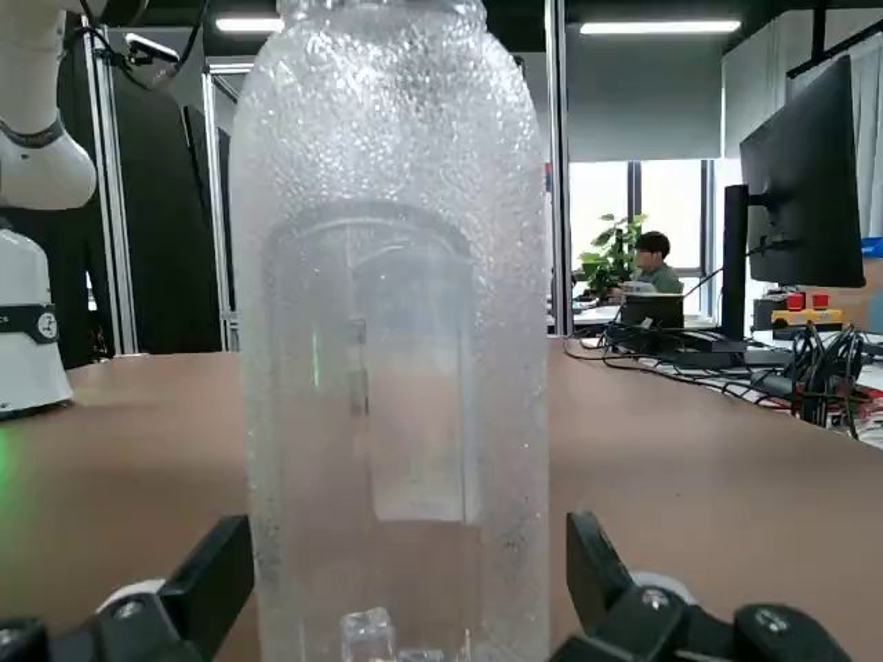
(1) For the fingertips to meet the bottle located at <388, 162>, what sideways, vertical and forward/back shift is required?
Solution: The move is 0.2 inches left, 3.8 inches up and 0.8 inches back.
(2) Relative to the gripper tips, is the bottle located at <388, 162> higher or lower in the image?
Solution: The bottle located at <388, 162> is higher in the image.
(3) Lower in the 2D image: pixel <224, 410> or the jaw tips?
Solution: The jaw tips are lower in the 2D image.
